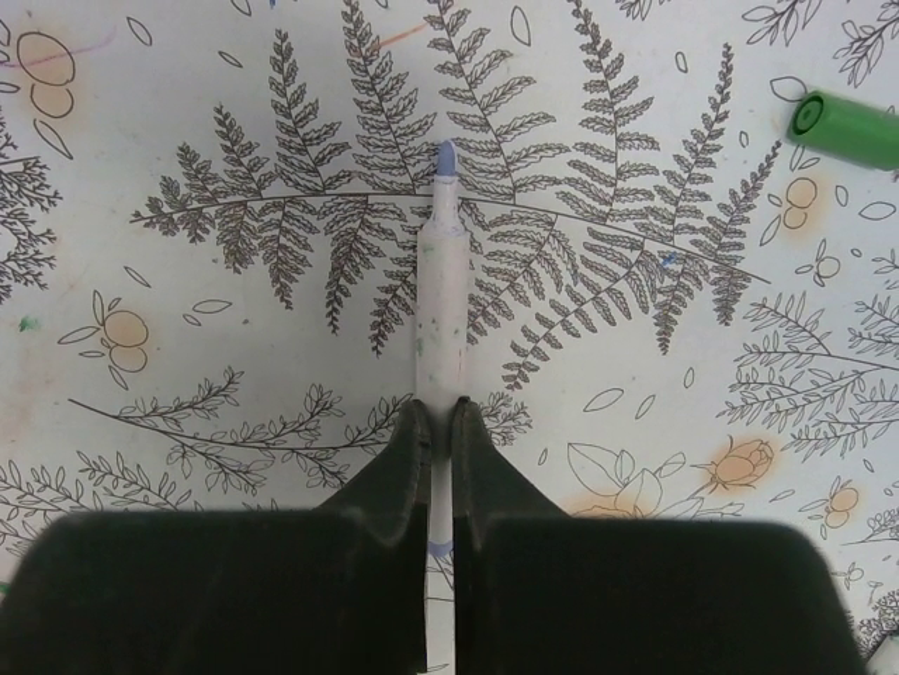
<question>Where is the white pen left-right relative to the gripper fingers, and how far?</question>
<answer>Left 0.1 centimetres</answer>
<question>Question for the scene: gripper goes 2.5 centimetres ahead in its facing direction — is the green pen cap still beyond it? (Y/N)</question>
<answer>Y</answer>
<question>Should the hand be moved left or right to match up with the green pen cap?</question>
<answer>Right</answer>
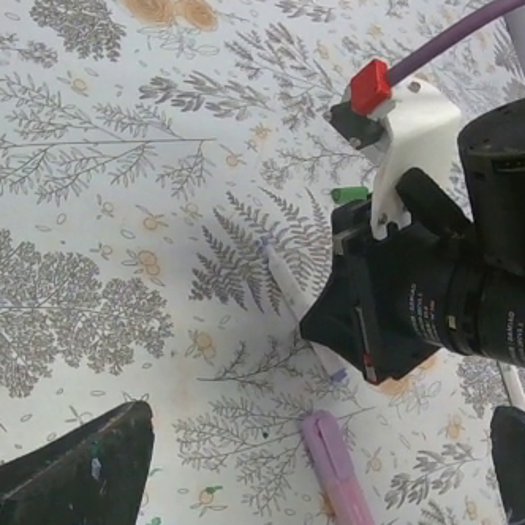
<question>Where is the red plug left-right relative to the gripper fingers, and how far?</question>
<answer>Right 2.0 centimetres</answer>
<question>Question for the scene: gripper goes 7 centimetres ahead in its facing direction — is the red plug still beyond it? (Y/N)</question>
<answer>Y</answer>
